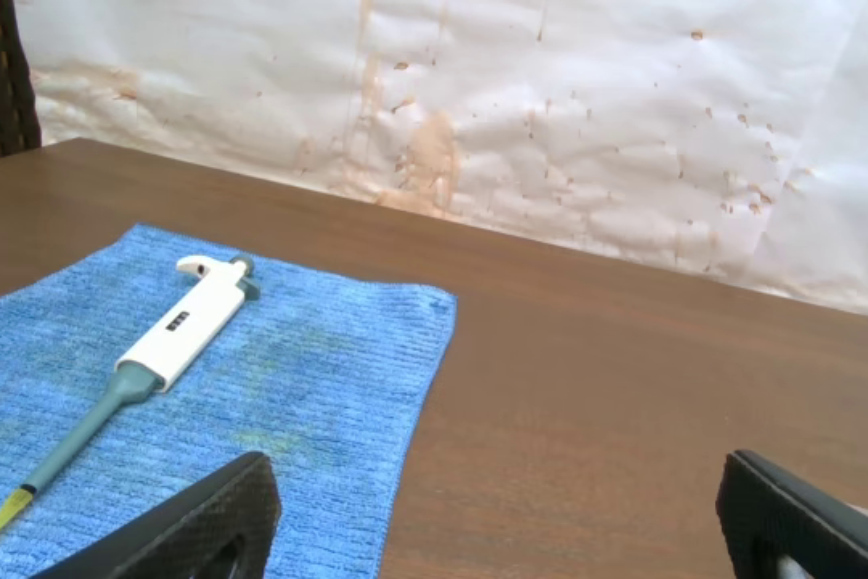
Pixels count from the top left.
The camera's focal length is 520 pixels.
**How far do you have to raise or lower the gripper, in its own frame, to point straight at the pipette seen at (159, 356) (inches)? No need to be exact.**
4 down

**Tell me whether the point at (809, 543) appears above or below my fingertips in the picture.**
below

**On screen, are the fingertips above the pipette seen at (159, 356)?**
no

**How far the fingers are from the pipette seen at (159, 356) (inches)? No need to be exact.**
12

